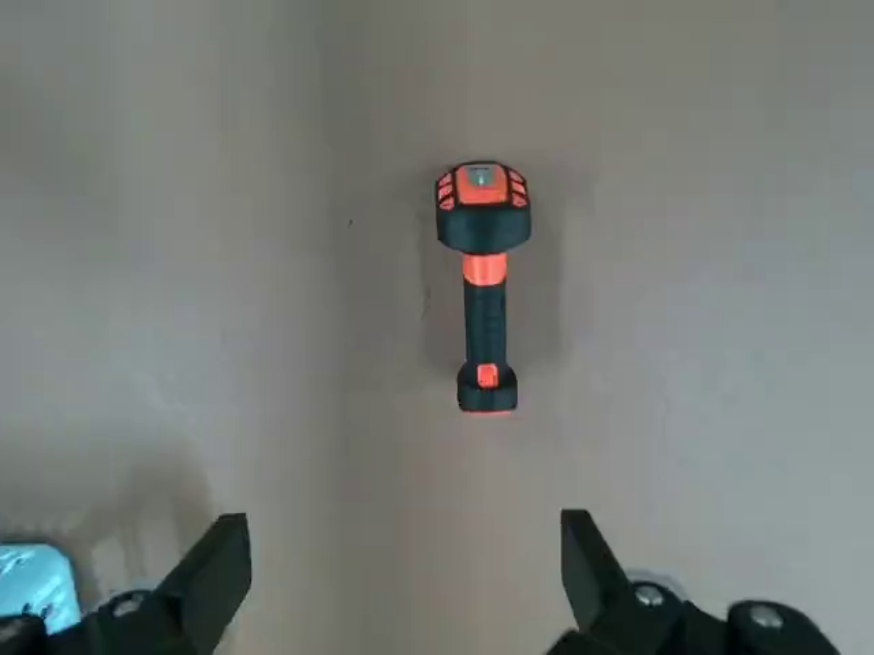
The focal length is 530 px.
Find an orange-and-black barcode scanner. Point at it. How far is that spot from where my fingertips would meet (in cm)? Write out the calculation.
Where the fingertips would meet: pixel (409, 514), depth ≈ 15.6 cm
Orange-and-black barcode scanner: pixel (484, 204), depth ≈ 36.7 cm
Forward = object depth − fingertip depth = 36.7 − 15.6 = 21.1 cm
Right of the fingertips ≈ 4.0 cm
Down from the fingertips ≈ -14.2 cm
Total distance = √(forward² + right² + down²) = √(21.1² + 4.0² + (-14.2)²) = 25.7 cm
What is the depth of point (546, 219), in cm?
44.1
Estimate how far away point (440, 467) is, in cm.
48.9
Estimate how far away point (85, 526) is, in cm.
51.7
